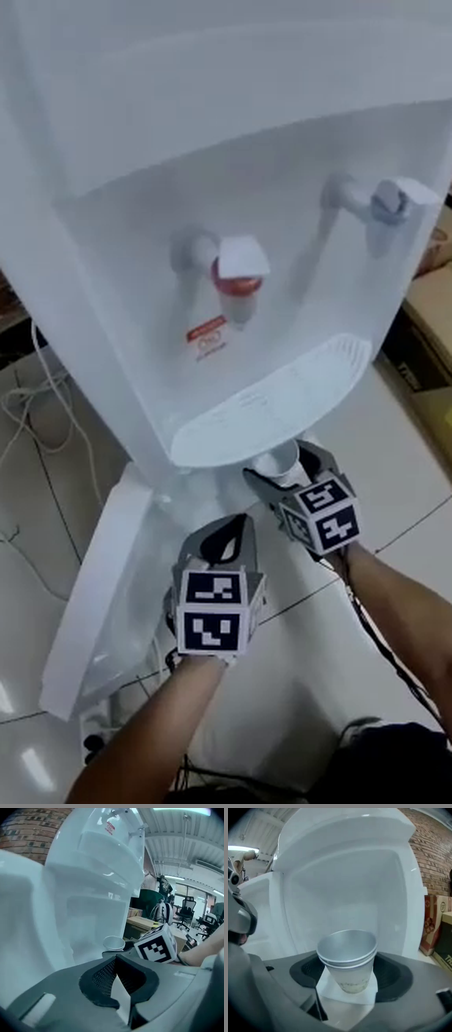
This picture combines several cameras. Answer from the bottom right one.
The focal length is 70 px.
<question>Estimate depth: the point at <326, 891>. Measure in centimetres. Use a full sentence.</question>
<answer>The point at <326, 891> has a depth from the camera of 26.9 centimetres.</answer>
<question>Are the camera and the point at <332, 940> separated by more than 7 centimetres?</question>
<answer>yes</answer>
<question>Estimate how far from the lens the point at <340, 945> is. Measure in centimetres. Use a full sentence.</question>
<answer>In this image, the depth of the point at <340, 945> is roughly 10.1 centimetres.</answer>
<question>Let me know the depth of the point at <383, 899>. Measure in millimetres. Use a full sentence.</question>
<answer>In this image, the depth of the point at <383, 899> is roughly 203 millimetres.</answer>
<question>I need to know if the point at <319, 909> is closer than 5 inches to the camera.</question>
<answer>no</answer>
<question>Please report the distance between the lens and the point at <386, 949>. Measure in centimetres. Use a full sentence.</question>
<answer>From the viewpoint of this photo, the point at <386, 949> is 21.4 centimetres away.</answer>
